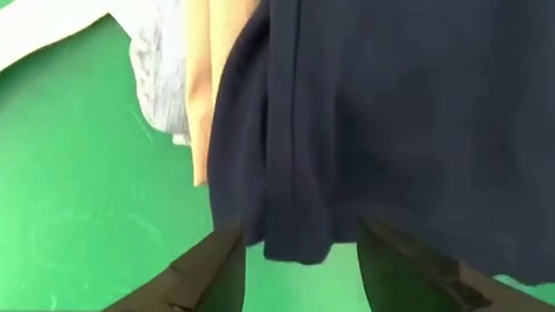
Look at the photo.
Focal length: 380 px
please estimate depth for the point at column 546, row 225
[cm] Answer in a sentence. In camera coordinates, the point at column 546, row 225 has a depth of 17.4 cm.
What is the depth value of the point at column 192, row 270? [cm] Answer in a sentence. The point at column 192, row 270 sits 7.0 cm from the camera.
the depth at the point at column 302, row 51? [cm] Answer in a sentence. The z-distance from the camera to the point at column 302, row 51 is 13.5 cm.
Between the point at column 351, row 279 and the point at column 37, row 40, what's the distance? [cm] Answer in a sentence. The distance of the point at column 351, row 279 from the point at column 37, row 40 is about 22.4 cm.
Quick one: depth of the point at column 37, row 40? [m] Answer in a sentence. The point at column 37, row 40 is at a depth of 0.186 m.
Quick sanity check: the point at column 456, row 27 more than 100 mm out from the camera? yes
